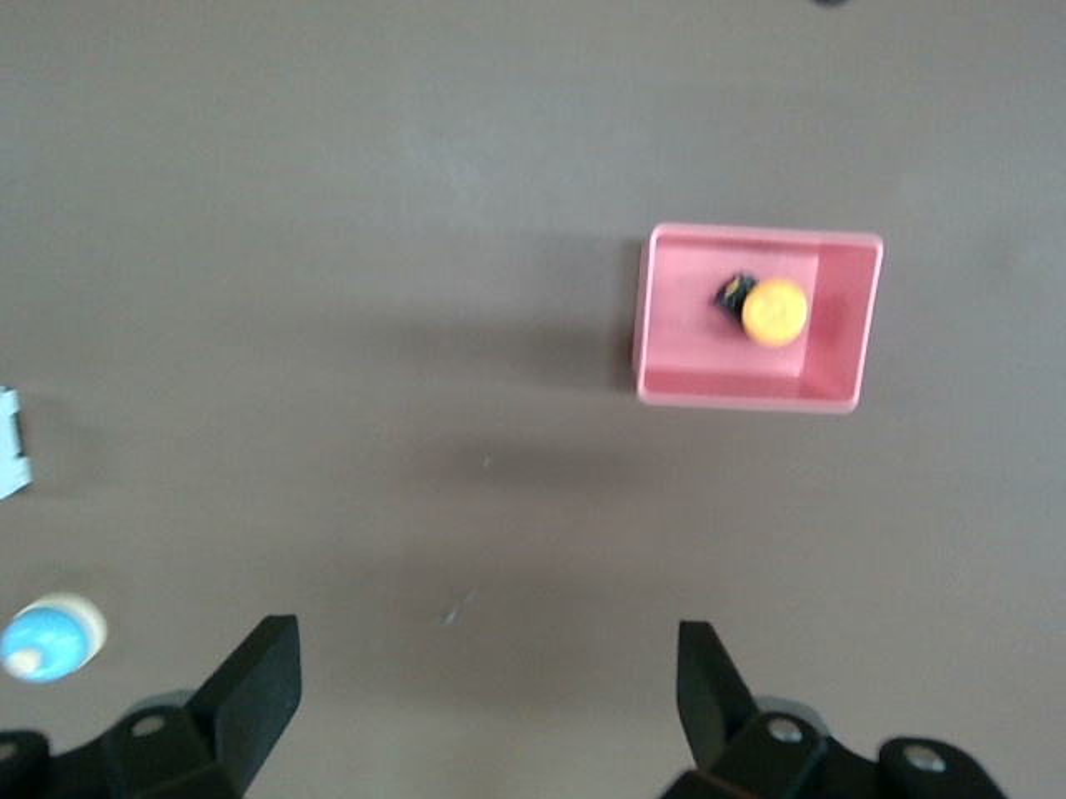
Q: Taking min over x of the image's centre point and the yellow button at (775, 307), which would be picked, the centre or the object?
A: the centre
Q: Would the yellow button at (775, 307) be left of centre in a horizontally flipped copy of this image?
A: yes
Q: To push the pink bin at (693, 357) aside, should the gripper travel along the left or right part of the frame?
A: right
